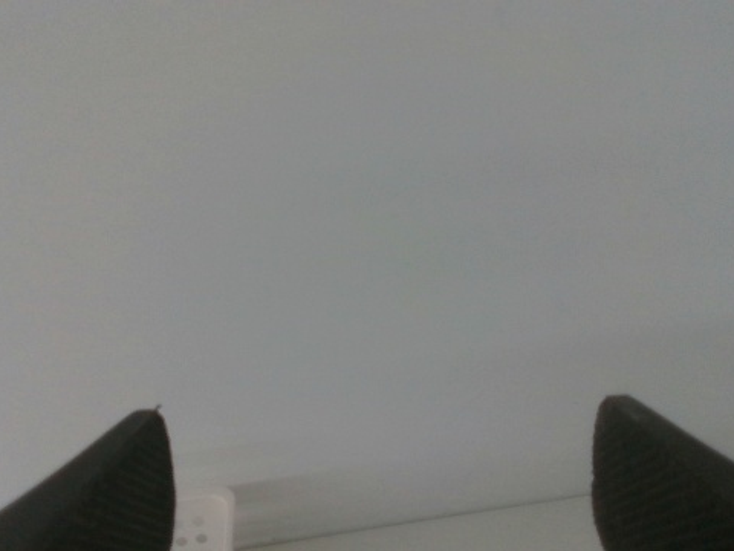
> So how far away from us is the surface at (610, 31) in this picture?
Looks like 19.6 in.
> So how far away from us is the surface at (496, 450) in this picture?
Looks like 25.7 in.
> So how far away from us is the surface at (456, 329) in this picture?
Looks like 23.3 in.
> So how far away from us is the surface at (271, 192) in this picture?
Looks like 20.5 in.
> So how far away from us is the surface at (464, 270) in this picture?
Looks like 22.4 in.
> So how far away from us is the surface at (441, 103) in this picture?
Looks like 19.9 in.
